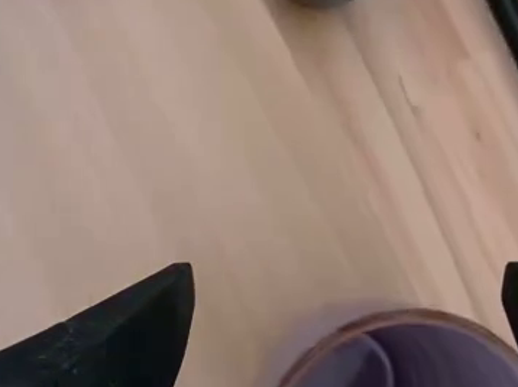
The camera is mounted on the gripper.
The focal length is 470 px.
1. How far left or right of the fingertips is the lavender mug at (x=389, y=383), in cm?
2.6 cm right.
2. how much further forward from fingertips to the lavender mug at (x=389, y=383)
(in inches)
About 3.2 in.
